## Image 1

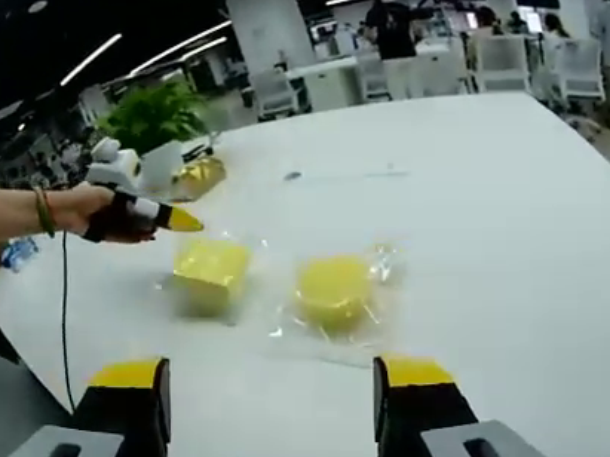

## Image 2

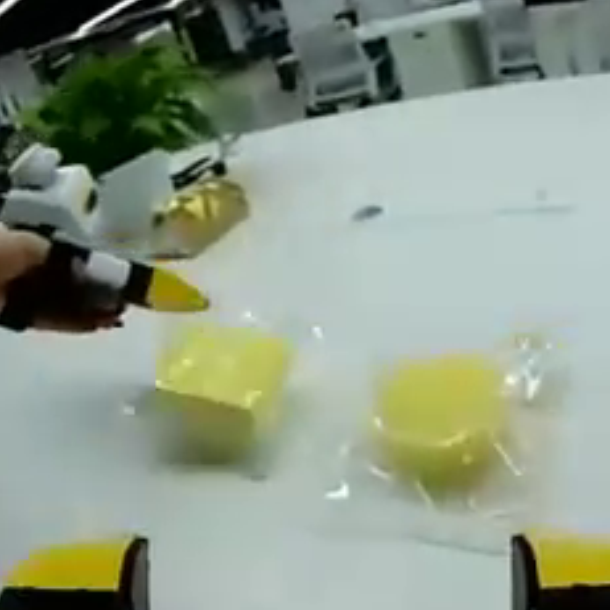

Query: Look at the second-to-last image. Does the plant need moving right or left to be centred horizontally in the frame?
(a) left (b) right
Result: b
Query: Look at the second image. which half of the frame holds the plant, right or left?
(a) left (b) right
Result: a
